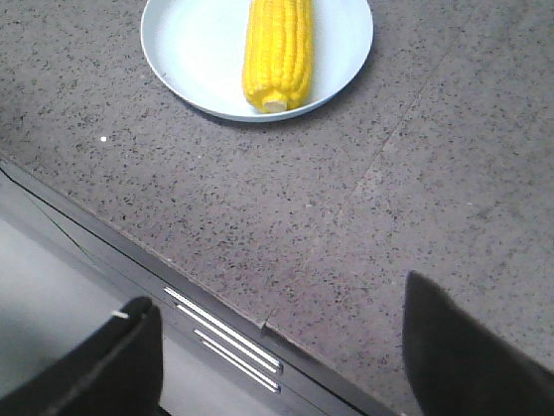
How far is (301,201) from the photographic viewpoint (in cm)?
34.4

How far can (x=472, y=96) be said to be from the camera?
385 mm

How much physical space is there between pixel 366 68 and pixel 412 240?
0.499 ft

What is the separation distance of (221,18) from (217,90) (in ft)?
0.255

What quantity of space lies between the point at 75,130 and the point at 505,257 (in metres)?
0.318

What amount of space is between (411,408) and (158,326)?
0.223 metres

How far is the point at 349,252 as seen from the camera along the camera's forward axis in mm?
328

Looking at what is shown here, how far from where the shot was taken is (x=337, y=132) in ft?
1.212

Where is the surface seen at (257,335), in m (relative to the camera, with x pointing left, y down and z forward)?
(0.014, 0.089, 0.345)

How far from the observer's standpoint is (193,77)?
38.5cm

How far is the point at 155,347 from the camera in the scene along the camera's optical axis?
109 mm

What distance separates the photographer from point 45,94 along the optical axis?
38.1 centimetres

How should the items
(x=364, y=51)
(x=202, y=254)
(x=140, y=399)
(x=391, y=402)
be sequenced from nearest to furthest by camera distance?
(x=140, y=399) < (x=391, y=402) < (x=202, y=254) < (x=364, y=51)

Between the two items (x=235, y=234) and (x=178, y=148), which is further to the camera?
(x=178, y=148)

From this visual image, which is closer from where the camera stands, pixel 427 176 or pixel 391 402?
pixel 391 402

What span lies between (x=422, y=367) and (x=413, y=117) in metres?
0.299

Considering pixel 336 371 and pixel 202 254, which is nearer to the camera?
pixel 336 371

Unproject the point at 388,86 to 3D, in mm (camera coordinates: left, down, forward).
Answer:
(-89, -97, 389)

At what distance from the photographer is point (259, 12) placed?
363 millimetres

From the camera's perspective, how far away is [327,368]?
303 millimetres

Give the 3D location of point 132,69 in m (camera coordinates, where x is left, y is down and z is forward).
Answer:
(0.116, -0.111, 0.393)

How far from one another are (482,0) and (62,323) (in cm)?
116.0

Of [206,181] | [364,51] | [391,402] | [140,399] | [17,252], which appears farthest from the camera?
[17,252]
